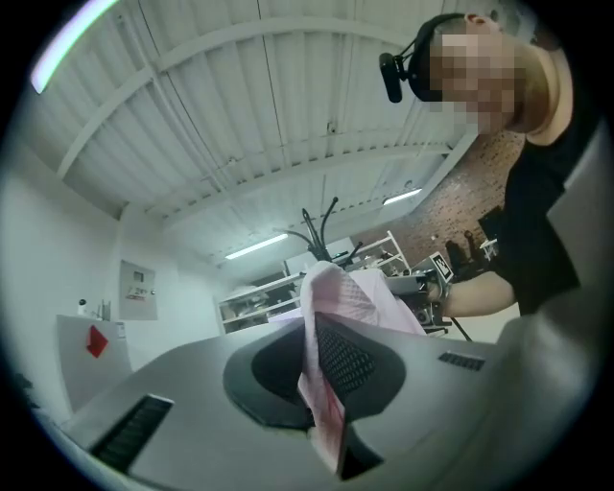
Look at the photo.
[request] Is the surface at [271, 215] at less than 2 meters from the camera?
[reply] No.
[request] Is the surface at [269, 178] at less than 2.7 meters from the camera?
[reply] Yes.
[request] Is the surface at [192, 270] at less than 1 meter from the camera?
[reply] No.
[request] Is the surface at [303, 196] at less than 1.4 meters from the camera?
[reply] No.
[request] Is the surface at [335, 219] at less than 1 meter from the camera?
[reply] No.
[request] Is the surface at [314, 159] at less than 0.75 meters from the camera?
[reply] No.
